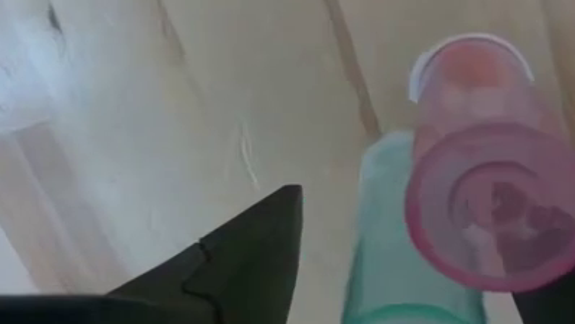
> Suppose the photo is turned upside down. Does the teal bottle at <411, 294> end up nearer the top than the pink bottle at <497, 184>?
yes
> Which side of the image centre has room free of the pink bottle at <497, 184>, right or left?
left
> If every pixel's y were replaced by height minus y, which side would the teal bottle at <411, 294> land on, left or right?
right
